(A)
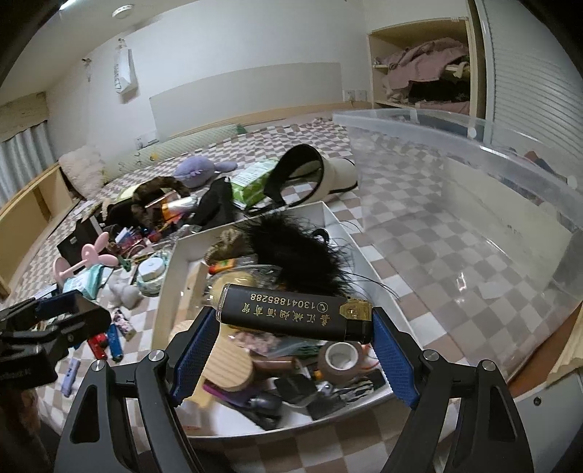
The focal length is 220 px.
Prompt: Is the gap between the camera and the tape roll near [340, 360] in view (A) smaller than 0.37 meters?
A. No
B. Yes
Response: B

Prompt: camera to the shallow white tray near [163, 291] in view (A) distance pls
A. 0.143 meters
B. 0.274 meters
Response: B

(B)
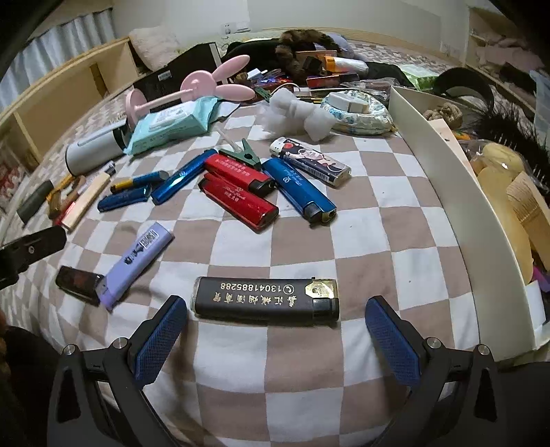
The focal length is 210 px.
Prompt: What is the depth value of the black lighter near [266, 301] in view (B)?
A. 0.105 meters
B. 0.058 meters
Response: A

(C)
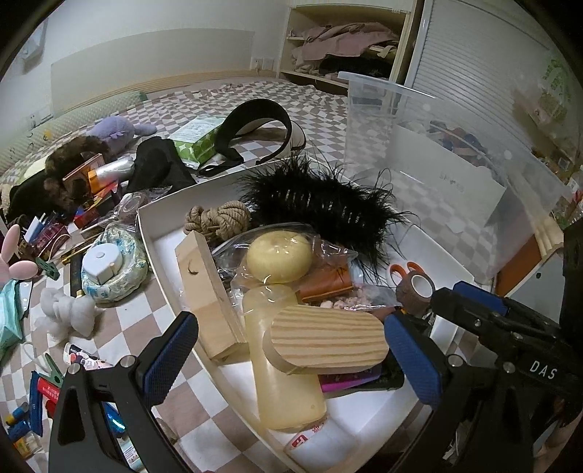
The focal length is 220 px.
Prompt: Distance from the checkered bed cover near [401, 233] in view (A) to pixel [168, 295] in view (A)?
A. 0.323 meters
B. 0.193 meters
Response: A

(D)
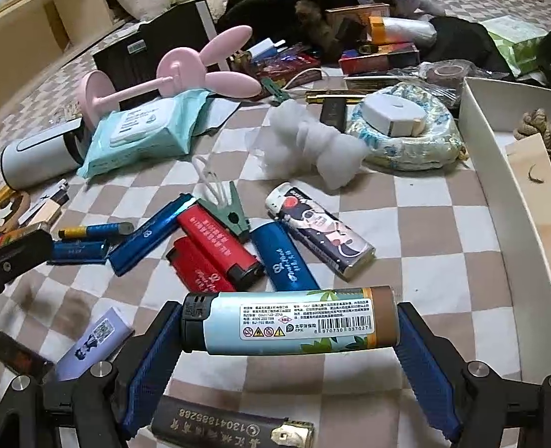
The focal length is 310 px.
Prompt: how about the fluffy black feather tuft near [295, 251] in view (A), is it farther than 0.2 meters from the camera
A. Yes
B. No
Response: A

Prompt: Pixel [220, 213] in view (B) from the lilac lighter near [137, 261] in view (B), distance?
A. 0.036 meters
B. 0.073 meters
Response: B

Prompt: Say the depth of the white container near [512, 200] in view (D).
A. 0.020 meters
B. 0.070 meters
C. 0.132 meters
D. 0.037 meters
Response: C

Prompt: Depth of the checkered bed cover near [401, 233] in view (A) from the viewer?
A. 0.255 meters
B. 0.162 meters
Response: A

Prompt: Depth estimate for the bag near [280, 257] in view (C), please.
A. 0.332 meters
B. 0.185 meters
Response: B

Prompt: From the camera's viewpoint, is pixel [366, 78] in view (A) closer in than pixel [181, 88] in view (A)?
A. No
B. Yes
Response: A

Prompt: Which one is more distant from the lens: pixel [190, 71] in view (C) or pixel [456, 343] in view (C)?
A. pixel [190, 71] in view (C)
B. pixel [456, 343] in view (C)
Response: A

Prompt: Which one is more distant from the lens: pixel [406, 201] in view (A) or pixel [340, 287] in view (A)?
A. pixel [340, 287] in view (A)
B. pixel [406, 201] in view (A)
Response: A

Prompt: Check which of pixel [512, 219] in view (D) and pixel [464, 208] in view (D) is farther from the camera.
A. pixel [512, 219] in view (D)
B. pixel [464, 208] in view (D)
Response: B

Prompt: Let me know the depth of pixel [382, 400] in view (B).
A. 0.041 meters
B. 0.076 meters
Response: B

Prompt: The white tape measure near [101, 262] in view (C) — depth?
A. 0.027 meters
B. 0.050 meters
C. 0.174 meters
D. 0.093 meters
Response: C

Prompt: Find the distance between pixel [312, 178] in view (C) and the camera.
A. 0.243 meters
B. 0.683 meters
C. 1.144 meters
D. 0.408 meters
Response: A

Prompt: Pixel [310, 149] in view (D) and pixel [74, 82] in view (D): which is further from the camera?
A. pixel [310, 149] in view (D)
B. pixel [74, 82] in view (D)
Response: B

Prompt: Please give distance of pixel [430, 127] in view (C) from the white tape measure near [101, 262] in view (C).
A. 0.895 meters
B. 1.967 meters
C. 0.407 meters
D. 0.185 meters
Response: C

